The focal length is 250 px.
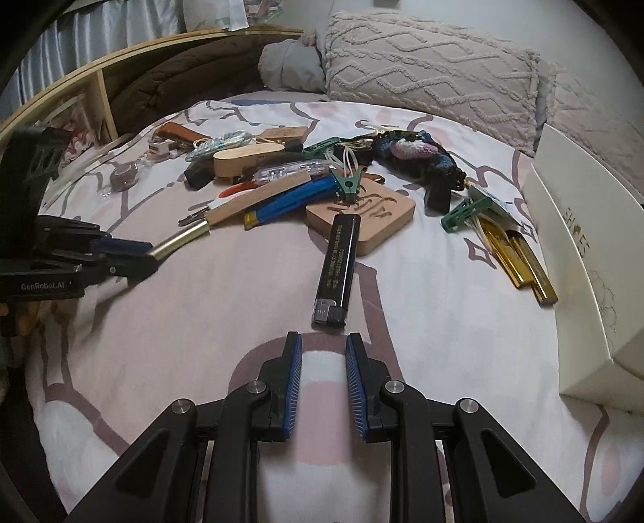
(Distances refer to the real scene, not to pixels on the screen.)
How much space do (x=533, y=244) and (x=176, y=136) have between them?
1.663 feet

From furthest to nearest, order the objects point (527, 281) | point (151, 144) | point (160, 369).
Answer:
point (151, 144) > point (527, 281) > point (160, 369)

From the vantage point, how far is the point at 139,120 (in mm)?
431

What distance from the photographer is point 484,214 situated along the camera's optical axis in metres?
0.183

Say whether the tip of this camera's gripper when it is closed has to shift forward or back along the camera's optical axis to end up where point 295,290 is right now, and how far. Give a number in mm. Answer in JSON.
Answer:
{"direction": "forward", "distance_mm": 20}

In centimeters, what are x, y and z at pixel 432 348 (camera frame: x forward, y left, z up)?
(12.1, -5.8, -3.9)

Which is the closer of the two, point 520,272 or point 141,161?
point 520,272

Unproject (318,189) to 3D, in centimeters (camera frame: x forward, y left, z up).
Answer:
(18.7, 0.5, 6.9)

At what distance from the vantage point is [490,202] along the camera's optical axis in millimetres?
172

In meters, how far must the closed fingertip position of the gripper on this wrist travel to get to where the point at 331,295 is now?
0.027

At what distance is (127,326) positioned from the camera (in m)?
0.125

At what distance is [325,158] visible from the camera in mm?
253

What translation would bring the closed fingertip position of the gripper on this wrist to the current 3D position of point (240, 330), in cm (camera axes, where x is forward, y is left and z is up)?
(0.1, 4.8, 0.7)

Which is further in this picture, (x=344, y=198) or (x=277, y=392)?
(x=344, y=198)

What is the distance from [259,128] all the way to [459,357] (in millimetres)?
448

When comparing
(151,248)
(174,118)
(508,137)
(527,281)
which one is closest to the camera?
(527,281)

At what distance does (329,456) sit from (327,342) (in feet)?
0.192

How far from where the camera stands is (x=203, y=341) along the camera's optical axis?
12.3cm

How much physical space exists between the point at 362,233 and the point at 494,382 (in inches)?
4.98

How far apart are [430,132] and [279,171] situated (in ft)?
0.897

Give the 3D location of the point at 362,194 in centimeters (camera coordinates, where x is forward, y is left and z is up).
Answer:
(19.7, -3.2, 6.9)

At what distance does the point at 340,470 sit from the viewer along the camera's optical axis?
3.21 inches

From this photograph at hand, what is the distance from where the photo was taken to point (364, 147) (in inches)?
9.99

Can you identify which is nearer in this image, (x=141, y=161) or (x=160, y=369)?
(x=160, y=369)

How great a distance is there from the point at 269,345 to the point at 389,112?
1.366 ft

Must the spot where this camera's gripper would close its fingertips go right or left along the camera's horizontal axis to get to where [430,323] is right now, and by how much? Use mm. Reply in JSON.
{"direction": "right", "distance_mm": 59}

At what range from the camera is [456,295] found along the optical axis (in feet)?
0.471
